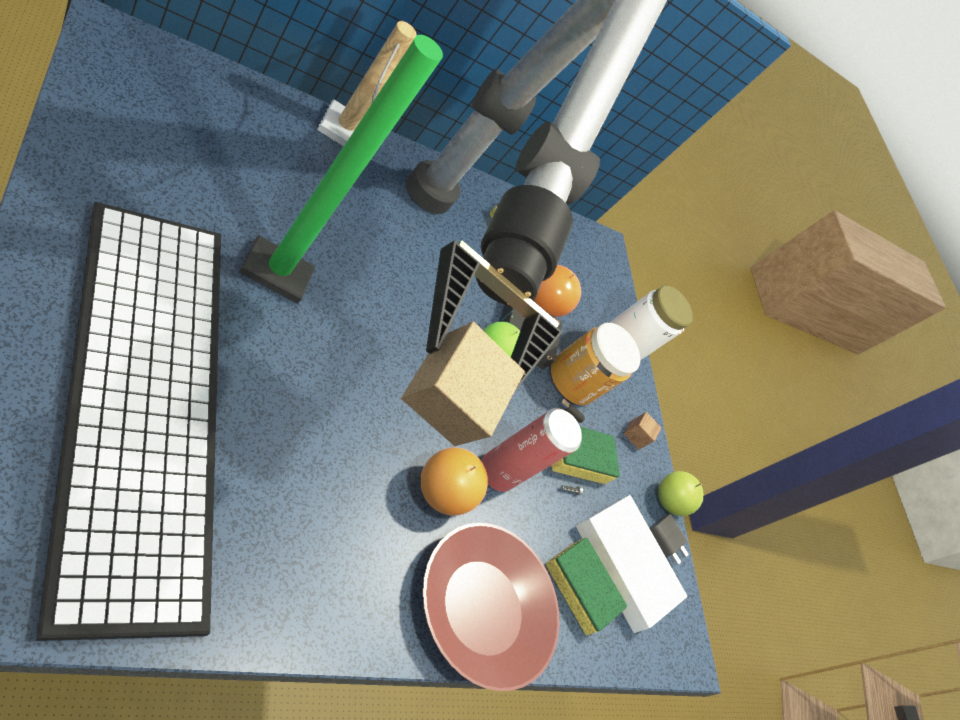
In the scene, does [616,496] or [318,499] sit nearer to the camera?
[318,499]

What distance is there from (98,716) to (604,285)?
1.146 meters

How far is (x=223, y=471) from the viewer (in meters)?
0.746

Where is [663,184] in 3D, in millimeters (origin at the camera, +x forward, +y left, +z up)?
(3502, -837, 801)

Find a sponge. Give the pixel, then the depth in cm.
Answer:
(591,458), 100.5 cm

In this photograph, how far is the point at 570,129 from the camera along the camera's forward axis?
2.417ft

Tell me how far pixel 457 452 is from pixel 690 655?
1.399ft

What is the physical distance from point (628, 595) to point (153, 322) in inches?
24.64

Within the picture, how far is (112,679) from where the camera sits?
1.373 m

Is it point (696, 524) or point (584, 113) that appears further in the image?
point (696, 524)

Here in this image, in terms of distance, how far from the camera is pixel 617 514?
3.232 ft

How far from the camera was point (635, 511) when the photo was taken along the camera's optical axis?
1007mm

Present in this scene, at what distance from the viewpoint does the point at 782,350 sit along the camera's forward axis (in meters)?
3.388

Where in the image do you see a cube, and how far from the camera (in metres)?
[642, 430], 1.094 metres

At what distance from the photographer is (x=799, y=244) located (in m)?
3.390

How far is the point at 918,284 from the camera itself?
3433 mm

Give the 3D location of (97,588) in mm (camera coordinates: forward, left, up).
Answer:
(621, 310, -185)

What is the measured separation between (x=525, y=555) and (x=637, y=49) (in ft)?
1.805

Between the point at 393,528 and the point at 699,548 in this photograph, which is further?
the point at 699,548
